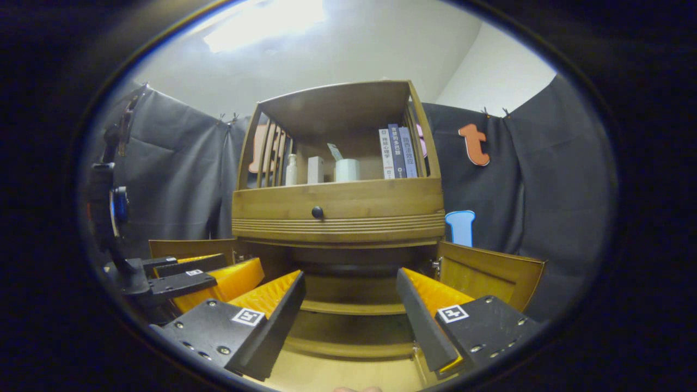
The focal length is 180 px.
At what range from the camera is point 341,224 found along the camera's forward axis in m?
0.356

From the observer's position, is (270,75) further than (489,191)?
Yes

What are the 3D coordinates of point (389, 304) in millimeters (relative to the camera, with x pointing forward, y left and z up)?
(411, -116, -338)

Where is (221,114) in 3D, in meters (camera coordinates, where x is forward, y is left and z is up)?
(0.880, 0.929, 0.711)

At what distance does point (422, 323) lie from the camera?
0.215ft

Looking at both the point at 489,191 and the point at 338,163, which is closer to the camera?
the point at 338,163

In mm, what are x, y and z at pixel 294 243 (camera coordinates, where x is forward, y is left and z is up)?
(382, 126, -114)

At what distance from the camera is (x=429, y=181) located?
347mm

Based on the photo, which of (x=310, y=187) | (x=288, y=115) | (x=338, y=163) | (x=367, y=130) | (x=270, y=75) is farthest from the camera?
(x=270, y=75)

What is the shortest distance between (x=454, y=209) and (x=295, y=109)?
853mm

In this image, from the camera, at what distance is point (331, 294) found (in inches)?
19.66

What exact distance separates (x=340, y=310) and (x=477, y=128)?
3.950ft

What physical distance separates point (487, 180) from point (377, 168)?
0.581 metres

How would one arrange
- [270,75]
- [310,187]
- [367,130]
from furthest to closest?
[270,75] > [367,130] > [310,187]

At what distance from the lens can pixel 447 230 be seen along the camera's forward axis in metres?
0.675

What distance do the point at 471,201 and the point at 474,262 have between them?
629mm

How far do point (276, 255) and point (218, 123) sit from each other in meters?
1.023

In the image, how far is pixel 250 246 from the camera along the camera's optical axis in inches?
17.96

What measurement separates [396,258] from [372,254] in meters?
0.100

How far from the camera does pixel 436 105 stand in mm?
860

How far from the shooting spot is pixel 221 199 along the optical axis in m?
0.784

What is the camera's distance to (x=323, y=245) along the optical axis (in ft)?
1.221

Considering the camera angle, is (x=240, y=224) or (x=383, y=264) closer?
(x=240, y=224)
